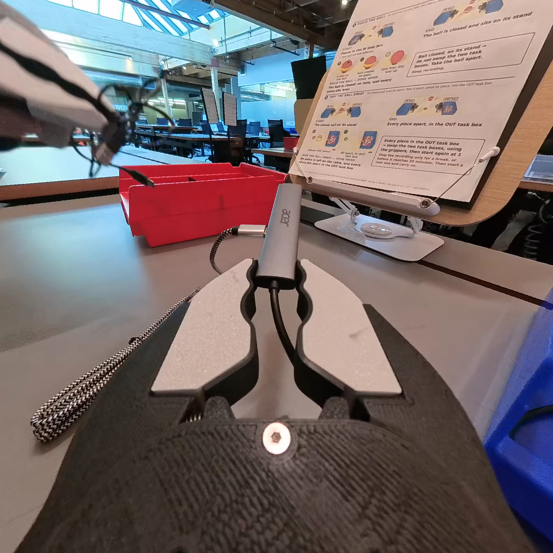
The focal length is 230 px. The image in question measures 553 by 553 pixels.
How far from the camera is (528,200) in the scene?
1.163 m

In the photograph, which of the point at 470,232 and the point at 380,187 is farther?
the point at 470,232

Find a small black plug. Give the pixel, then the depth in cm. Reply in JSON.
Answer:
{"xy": [140, 178], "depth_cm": 29.1}

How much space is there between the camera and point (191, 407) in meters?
0.061

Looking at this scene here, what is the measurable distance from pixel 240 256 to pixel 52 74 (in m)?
0.264

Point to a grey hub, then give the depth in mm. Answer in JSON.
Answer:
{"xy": [281, 227], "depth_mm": 150}

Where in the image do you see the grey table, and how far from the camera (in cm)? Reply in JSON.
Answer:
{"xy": [75, 269], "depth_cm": 32.9}

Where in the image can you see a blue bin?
(523, 419)

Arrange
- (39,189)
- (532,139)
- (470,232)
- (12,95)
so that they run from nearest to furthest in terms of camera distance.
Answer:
1. (12,95)
2. (532,139)
3. (39,189)
4. (470,232)

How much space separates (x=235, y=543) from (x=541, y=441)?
23.6 centimetres

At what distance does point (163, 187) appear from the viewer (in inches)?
13.87

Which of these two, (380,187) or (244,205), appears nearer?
(380,187)

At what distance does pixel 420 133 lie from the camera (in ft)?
1.071

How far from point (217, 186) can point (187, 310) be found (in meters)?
0.355

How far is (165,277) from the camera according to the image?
322 millimetres

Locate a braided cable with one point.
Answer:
(98,377)

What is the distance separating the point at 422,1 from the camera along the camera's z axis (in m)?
0.347

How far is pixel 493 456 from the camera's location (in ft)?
0.372

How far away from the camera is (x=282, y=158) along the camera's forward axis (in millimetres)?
2230

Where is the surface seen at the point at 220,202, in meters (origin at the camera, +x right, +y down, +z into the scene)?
(-0.100, -0.133, 0.415)

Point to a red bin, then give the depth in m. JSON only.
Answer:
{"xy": [203, 203], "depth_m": 0.400}

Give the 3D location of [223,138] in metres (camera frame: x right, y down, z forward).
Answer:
(-0.697, -1.827, 3.076)

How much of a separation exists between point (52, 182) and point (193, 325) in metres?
0.780
